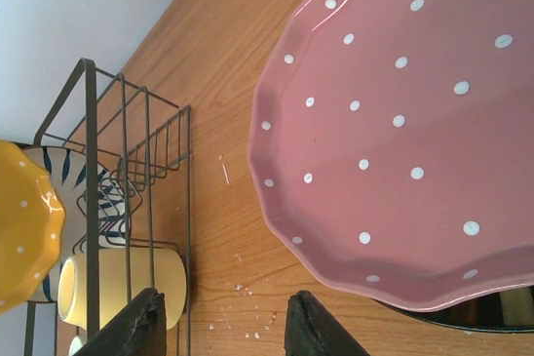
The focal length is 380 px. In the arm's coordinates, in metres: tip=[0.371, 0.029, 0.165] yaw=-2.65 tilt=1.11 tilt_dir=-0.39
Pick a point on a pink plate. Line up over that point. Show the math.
Pink plate: at (392, 146)
Spot straight below the gripper: (442, 293)
Gap right in the image ≈ -0.019 m
Gap up in the image ≈ 0.073 m
Image right, in the arm's axes = (cos(yaw), sin(yaw)) = (cos(-2.65), sin(-2.65)) = (-0.882, -0.472)
Image up, in the arm's axes = (-sin(yaw), cos(yaw)) = (0.472, -0.882)
Move = gap right * image right + gap up * image up = -0.019 * (-0.882, -0.472) + 0.073 * (0.472, -0.882) = (0.051, -0.055) m
Target = tip + move = (0.371, 0.029) + (0.051, -0.055) = (0.422, -0.026) m
Distance to move = sqrt(0.051^2 + (-0.055)^2) = 0.075 m
Already lined up (within 0.02 m)? 0.075 >= 0.02, so no
